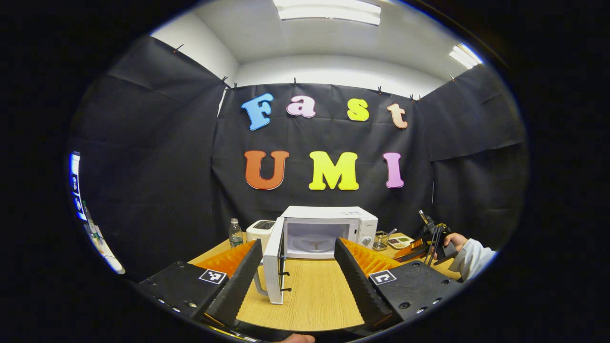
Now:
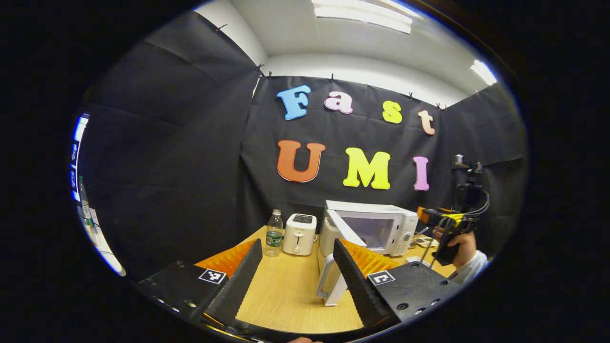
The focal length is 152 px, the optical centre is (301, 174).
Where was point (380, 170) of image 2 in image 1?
[347, 171]
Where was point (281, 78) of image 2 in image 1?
[246, 88]
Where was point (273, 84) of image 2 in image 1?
[239, 95]
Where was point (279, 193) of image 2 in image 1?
[249, 201]
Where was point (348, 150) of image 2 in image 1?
[312, 154]
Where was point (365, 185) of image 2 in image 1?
[331, 187]
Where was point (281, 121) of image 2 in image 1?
[246, 132]
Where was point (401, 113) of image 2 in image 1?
[369, 110]
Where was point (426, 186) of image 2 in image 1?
[400, 183]
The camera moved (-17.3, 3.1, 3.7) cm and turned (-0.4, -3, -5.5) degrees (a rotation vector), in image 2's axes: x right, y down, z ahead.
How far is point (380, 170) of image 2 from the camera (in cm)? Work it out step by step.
Same point in image 1: (347, 171)
Lens distortion: too large to triangulate
Depth by eye ≈ 93.7 cm
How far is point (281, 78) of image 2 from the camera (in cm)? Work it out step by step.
Same point in image 1: (246, 88)
Lens distortion: too large to triangulate
Depth by eye ≈ 103.6 cm
